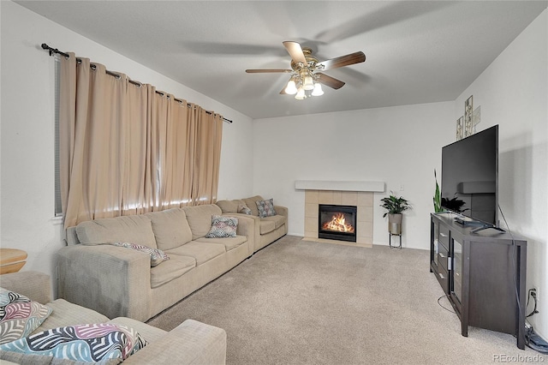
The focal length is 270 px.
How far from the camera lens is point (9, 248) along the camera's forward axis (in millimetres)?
2158

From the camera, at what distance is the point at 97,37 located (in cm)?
274

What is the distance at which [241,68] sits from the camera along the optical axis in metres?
3.40

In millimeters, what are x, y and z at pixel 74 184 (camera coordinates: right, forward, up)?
(-1887, 2588, -20)

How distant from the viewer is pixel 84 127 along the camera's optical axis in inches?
104

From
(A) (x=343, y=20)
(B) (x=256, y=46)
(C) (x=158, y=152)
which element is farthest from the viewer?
(C) (x=158, y=152)

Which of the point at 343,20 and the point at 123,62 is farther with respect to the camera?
the point at 123,62

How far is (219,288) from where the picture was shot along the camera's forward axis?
10.3 feet

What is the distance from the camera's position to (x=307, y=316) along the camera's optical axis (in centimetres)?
254

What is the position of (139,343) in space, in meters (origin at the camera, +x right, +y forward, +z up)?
(-0.56, 1.14, -0.67)

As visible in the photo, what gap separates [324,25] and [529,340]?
3069 mm

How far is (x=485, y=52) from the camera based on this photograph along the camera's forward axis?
2943mm

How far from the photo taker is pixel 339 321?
8.08 feet

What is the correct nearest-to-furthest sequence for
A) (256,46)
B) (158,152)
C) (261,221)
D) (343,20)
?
(343,20)
(256,46)
(158,152)
(261,221)

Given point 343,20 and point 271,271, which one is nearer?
point 343,20

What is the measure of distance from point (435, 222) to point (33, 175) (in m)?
4.39

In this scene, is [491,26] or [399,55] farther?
[399,55]

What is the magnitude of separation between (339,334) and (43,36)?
3.63 m

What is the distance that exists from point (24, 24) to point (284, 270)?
3.68 m

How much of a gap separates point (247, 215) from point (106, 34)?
2982 millimetres

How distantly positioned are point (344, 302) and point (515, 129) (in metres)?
2.38

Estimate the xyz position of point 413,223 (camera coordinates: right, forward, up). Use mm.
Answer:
(2581, 5055, -750)

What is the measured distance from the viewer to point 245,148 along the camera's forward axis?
605 centimetres
